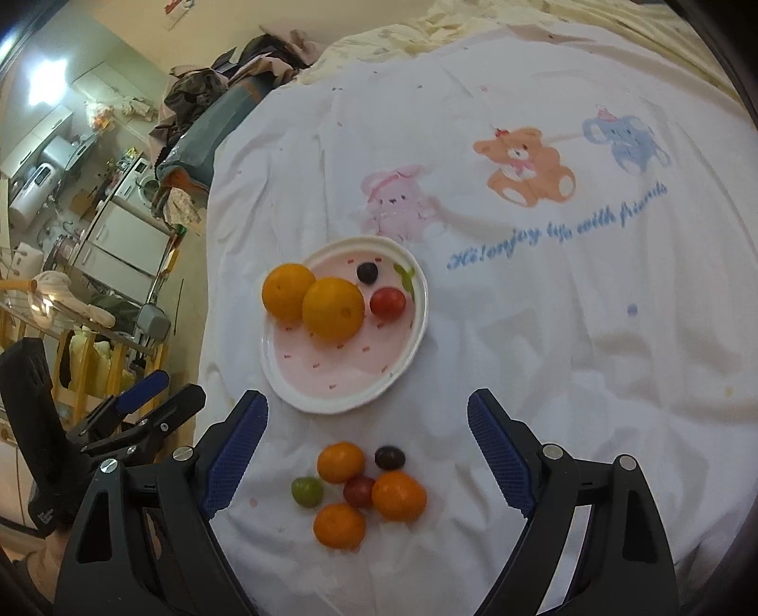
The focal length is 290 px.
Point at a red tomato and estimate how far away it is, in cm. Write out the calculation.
Location: (387, 302)
Opposite edges: (370, 310), (406, 298)
Apparent size = √((406 − 370)² + (310 − 298)²) = 38 px
Physical size ≈ 3.7 cm
Depth = focal length × physical size ÷ apparent size = 290 × 3.7 ÷ 38 = 28.2 cm
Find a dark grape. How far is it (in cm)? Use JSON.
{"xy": [390, 457], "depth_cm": 22.2}
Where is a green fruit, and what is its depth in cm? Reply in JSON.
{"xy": [307, 490], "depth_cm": 23.0}
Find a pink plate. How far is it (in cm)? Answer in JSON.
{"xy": [331, 374], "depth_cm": 29.6}
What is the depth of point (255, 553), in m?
0.216
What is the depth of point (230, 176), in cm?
47.9
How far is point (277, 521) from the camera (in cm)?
23.2
